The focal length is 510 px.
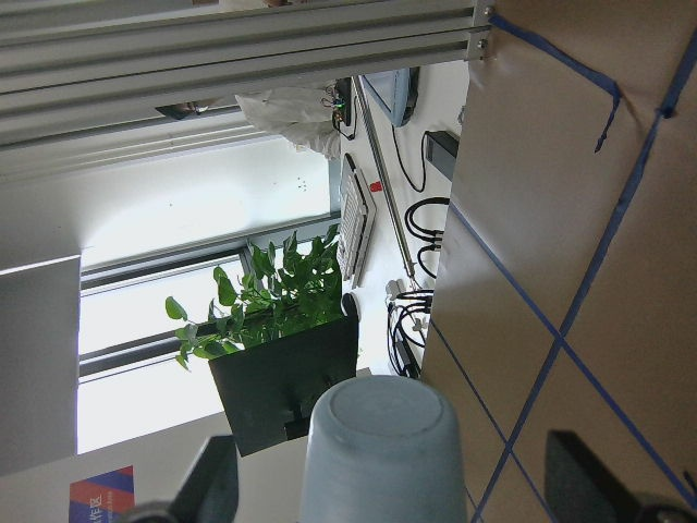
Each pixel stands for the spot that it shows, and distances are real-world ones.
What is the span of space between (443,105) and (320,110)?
86.6 centimetres

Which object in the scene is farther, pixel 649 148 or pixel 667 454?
pixel 667 454

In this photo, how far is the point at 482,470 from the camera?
2.586 feet

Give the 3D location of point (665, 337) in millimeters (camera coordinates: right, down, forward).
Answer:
(243, 58, 389)

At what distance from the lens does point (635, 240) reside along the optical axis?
0.395 metres

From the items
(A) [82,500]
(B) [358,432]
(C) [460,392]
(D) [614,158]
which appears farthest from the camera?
(A) [82,500]

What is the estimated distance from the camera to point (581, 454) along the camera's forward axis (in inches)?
5.06

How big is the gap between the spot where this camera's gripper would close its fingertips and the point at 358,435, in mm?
22

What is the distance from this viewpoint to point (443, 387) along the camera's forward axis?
33.97 inches

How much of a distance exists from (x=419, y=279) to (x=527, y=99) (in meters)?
0.592

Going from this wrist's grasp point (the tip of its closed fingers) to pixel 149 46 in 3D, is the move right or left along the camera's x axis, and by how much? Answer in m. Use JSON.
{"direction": "left", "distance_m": 0.171}

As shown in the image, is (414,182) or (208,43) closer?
(208,43)

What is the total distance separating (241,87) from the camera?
0.443 metres

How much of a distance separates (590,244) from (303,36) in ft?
1.011

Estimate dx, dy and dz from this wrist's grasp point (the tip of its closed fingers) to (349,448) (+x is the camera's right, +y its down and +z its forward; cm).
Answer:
(-1.2, 0.8, 1.7)

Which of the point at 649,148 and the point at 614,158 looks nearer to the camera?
the point at 649,148

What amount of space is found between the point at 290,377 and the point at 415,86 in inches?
25.99

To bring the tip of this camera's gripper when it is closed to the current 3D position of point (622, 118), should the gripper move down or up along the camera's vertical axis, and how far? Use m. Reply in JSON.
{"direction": "up", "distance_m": 0.165}

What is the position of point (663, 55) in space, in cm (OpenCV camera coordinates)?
(20.8, -13.7, 33.4)

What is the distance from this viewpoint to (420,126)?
0.874 m

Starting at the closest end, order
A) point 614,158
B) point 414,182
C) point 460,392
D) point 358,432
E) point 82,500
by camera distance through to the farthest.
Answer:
1. point 358,432
2. point 614,158
3. point 460,392
4. point 414,182
5. point 82,500

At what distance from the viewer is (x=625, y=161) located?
384 millimetres

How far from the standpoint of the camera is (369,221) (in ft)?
4.086

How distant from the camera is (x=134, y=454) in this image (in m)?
2.581

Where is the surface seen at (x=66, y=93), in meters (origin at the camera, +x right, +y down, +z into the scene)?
(-0.225, -0.133, 0.399)

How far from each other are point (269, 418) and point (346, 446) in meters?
1.105

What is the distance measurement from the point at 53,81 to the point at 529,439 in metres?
0.624
